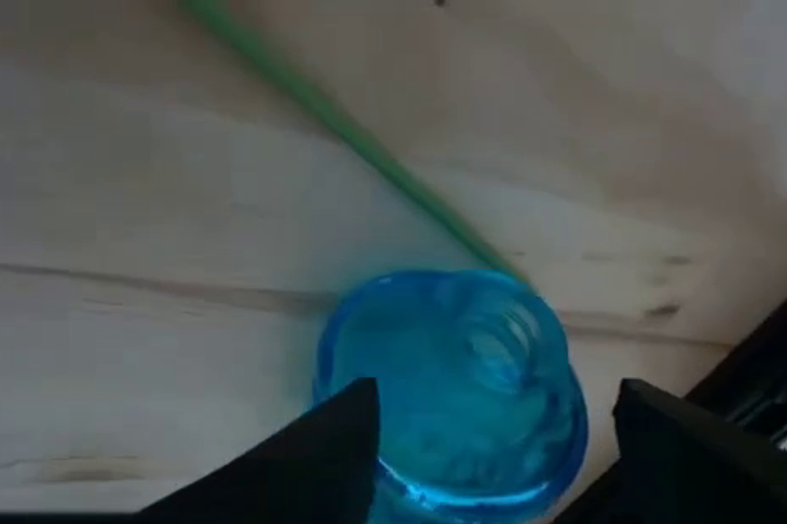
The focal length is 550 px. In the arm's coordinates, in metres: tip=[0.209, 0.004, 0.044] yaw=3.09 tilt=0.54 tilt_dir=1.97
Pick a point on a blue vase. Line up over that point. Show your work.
Blue vase: at (452, 334)
Where the gripper would land: (442, 228)
Offset right in the image ≈ -0.004 m
Offset up in the image ≈ -0.012 m
Image right, in the arm's axes = (cos(yaw), sin(yaw)) = (cos(3.09), sin(3.09)) = (-0.999, 0.052)
Image up, in the arm's axes = (-sin(yaw), cos(yaw)) = (-0.052, -0.999)
Move = offset right × image right + offset up × image up = -0.004 × (-0.999, 0.052) + (-0.012) × (-0.052, -0.999) = (0.005, 0.012) m
Goal = tip + move = (0.209, 0.004) + (0.005, 0.012) = (0.214, 0.016) m
Length of the move = √(0.005² + 0.012²) = 0.013 m
Lined up before the move (within 0.02 m)? 0.013 < 0.02, so yes
